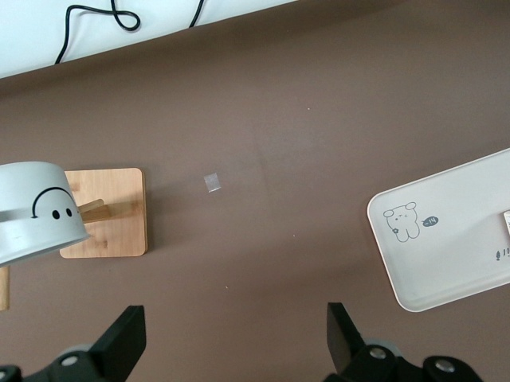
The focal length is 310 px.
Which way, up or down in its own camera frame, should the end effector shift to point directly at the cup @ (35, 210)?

up

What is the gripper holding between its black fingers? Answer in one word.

Nothing

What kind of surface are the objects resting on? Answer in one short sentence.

They are on a plain brown surface.

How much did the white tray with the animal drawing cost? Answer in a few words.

Can't tell from the photo

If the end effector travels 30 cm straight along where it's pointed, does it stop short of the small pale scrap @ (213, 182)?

yes

